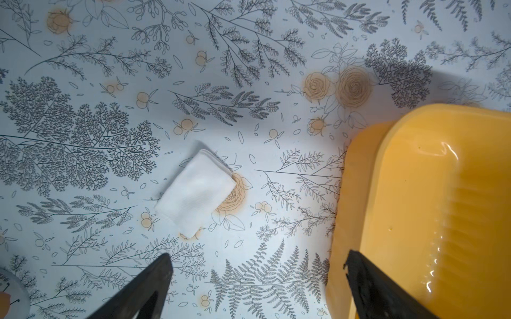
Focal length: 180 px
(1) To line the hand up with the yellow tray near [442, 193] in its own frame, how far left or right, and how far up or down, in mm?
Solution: right by 219 / down by 43
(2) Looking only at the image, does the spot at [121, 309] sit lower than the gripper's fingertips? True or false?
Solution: true
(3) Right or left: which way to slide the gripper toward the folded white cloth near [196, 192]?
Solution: left
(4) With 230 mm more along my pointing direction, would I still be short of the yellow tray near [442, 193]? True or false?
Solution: false
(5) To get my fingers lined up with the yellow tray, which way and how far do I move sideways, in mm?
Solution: right by 219
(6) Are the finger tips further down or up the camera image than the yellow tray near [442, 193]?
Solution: down
